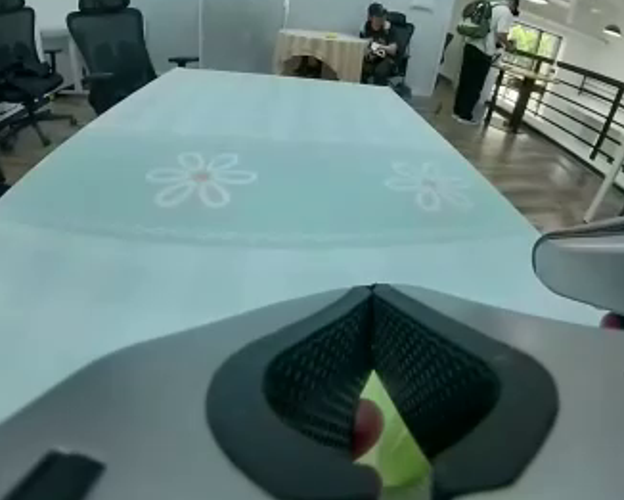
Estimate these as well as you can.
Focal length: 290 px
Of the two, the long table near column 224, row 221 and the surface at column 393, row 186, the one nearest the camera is the long table near column 224, row 221.
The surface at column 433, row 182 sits 18 in from the camera.
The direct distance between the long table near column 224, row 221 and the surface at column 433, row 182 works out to 13 in.
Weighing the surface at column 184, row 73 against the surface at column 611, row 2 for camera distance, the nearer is the surface at column 184, row 73.
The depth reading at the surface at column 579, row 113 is 86 in.
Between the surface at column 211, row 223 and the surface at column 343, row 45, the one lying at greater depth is the surface at column 343, row 45.
